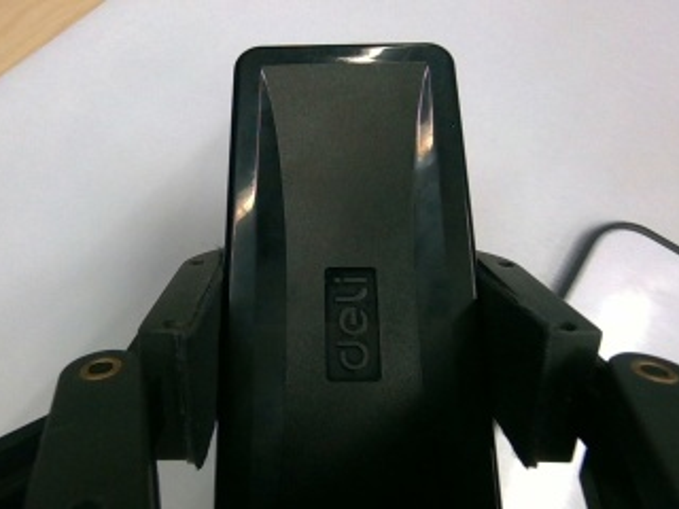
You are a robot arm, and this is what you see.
Prompt: In terms of distance to the camera, which is greater: the point at (516, 215) or the point at (431, 412)?
Response: The point at (516, 215)

Prompt: In terms of distance to the camera, which is greater: the point at (527, 406) or the point at (30, 39)?
Response: The point at (30, 39)

Prompt: Could you estimate how far the point at (293, 325) is from the camera?
Response: 7.9 centimeters

Prompt: camera to the point at (302, 363) distance pls
Response: 7.7 centimeters

Prompt: is the camera less than 20 centimeters away from the point at (410, 130)
Response: Yes

